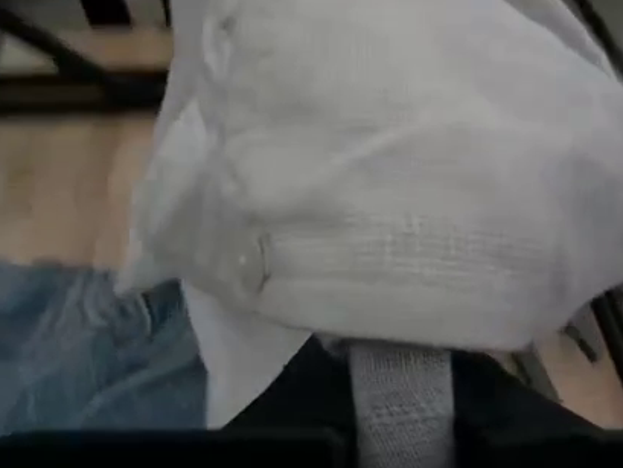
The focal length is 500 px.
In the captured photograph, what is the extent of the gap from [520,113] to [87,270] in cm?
51.8

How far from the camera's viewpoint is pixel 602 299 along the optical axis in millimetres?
484

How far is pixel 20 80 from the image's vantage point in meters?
0.676

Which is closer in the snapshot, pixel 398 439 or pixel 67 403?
pixel 398 439

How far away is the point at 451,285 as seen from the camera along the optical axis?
2.75 inches

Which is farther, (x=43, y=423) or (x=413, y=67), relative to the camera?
(x=43, y=423)

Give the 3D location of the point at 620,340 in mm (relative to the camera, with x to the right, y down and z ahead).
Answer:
(296, 102, 459)

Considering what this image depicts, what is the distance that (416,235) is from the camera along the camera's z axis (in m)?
0.071

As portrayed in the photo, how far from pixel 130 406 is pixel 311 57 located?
0.372m

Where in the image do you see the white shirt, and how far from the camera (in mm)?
(393, 273), 70 mm

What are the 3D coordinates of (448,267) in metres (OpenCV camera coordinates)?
(0.020, 0.005, 0.070)

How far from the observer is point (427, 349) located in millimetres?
70

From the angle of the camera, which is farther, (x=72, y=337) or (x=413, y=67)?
(x=72, y=337)

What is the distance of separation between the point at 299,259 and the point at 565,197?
0.045 metres

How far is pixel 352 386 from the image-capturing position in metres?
0.067

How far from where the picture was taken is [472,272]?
0.233 feet

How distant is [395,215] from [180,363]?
37.3 cm

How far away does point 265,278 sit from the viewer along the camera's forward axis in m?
0.079
